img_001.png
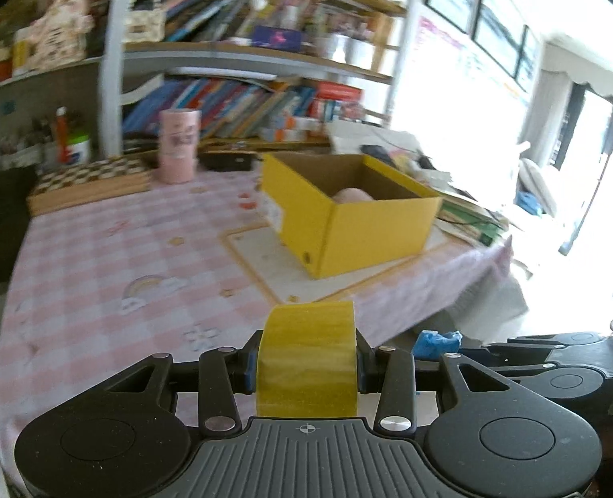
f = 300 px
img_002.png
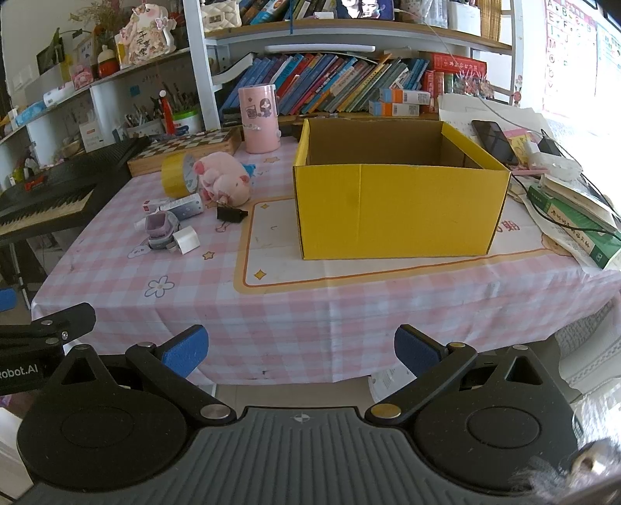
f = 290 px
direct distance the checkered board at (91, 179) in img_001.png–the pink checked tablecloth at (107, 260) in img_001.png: 24.3 centimetres
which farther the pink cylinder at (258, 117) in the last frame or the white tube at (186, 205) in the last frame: the pink cylinder
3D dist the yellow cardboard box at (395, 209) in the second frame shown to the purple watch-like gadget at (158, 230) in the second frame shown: 30.5 centimetres
